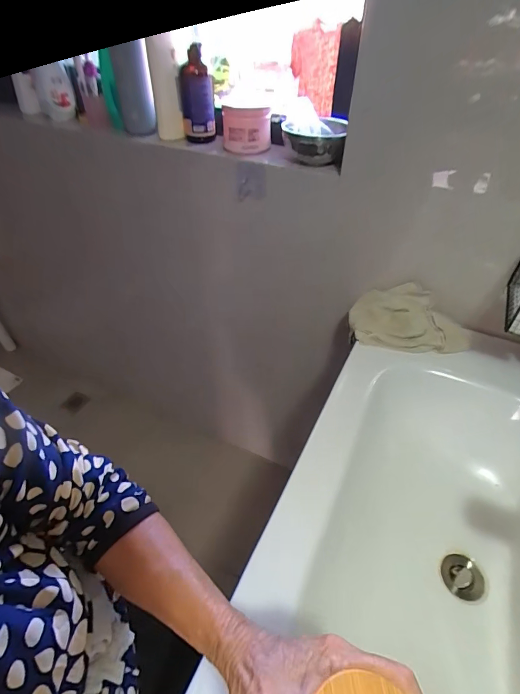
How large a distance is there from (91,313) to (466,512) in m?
1.529

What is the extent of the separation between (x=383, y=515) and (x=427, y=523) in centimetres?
6.9

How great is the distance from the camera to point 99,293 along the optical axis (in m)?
1.550

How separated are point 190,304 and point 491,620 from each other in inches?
45.77

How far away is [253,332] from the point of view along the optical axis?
126.4cm

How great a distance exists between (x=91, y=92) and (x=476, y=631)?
1.269m

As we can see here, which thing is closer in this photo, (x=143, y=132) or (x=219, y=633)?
(x=219, y=633)

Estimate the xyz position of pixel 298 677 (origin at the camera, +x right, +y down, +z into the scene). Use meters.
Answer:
(0.023, 0.197, 0.223)

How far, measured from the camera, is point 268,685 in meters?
0.219

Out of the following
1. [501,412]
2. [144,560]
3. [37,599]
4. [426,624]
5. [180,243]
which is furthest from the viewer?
[180,243]

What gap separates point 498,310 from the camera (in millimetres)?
700

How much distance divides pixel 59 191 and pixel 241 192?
2.478 feet

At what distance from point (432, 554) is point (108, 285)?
55.30 inches

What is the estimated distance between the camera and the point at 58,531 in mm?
296

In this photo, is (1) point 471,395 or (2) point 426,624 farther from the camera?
(1) point 471,395

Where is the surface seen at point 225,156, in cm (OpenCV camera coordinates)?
(-7.4, -41.0, 80.4)

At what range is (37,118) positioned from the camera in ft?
3.309

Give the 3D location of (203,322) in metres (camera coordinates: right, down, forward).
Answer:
(-0.210, -0.090, 1.378)

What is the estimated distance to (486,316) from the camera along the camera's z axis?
713mm

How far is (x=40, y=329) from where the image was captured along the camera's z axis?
1.683 m

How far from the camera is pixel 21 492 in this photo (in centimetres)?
25.4

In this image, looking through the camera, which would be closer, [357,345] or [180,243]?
[357,345]

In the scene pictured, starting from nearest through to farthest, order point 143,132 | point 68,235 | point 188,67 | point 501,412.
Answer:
1. point 501,412
2. point 188,67
3. point 143,132
4. point 68,235
